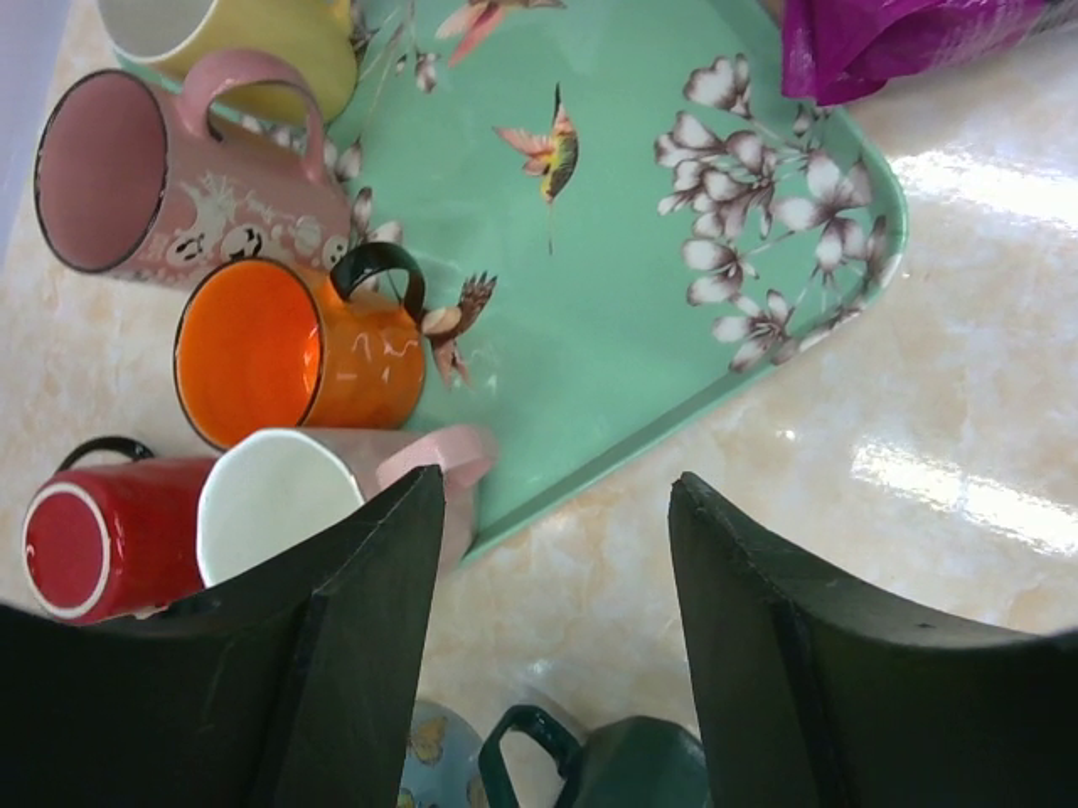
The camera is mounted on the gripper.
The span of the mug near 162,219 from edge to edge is 8 centimeters.
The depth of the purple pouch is 23 centimeters.
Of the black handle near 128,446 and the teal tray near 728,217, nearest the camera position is the teal tray.
